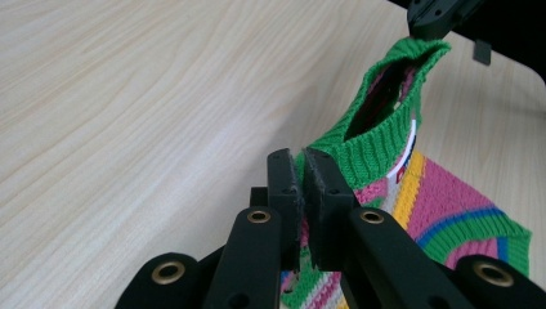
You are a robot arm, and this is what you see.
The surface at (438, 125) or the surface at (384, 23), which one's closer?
surface at (438, 125)
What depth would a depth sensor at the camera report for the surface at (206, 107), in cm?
23.6
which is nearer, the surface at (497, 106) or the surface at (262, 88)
surface at (262, 88)
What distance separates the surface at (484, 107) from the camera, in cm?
30.1
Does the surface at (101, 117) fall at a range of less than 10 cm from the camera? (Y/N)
N
